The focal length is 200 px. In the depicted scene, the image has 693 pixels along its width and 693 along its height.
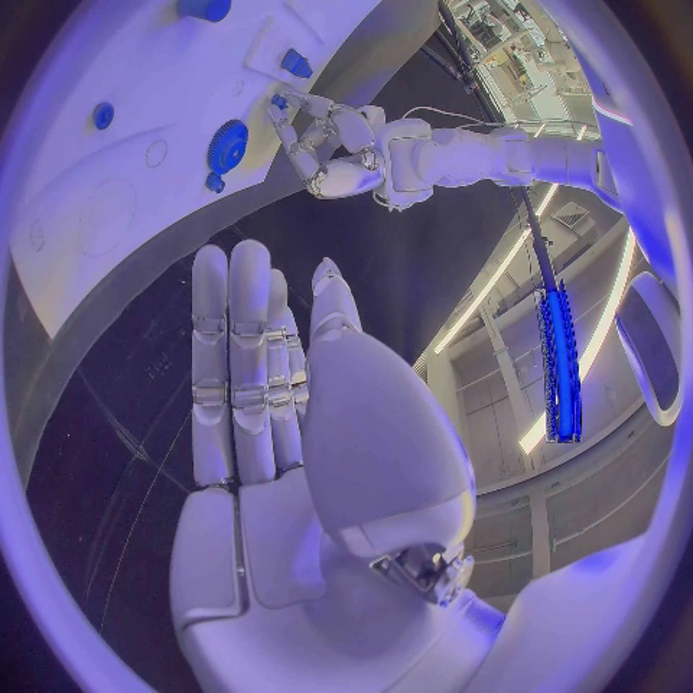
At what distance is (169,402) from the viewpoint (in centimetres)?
51.6

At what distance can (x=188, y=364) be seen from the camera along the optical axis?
59.7 cm

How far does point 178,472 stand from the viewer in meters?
0.495

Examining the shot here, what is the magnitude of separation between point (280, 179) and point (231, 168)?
0.249 metres

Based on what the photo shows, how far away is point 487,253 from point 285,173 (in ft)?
3.942

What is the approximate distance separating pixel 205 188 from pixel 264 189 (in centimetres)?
20.6

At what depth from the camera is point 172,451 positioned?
0.494 meters

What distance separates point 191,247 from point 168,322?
1.598ft

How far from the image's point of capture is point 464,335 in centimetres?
269.5

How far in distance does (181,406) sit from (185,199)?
62.1 cm

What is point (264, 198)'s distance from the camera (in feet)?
1.313

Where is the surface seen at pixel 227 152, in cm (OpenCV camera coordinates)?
(-13.3, -18.3, 16.3)

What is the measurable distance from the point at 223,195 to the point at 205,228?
55mm

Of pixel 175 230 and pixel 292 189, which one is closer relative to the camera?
pixel 175 230

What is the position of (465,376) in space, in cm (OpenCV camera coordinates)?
(182.7, 35.4, 247.9)

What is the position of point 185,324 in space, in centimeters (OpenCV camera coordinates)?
(-59.3, -6.7, 60.9)

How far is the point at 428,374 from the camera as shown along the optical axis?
1.820 m

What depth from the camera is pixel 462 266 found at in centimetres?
99.5

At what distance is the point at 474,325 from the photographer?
2.609 meters
